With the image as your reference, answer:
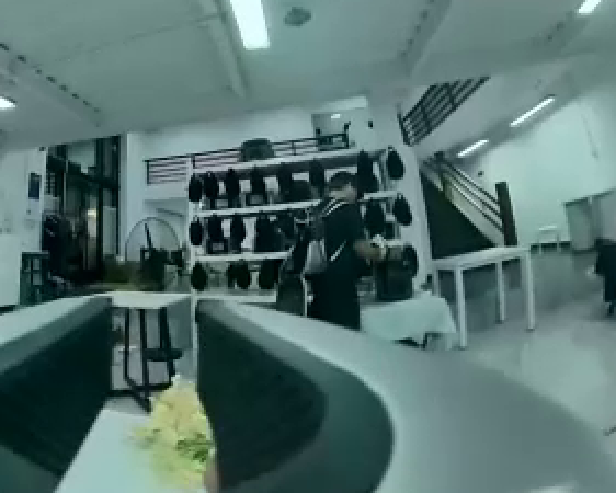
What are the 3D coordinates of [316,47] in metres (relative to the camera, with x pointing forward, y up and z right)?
(2.997, 1.882, 0.217)

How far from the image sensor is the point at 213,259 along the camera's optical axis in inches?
120.12

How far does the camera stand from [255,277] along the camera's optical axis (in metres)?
3.196

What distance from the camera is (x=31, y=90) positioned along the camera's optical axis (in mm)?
2130

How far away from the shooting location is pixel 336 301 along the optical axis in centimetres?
213.3

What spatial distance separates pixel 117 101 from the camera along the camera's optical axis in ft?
10.544

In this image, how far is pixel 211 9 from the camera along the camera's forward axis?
1.828 metres

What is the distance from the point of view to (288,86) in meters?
3.579

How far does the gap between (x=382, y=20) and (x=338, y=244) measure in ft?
6.958

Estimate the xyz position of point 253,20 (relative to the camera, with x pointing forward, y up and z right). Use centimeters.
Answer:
(183.4, 142.5, -24.5)

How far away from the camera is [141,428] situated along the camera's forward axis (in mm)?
496

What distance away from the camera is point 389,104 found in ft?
12.093

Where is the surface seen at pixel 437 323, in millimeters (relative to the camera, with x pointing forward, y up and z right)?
(2322, -494, 824)

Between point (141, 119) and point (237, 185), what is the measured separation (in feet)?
5.391

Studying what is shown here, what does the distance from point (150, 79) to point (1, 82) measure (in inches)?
65.31
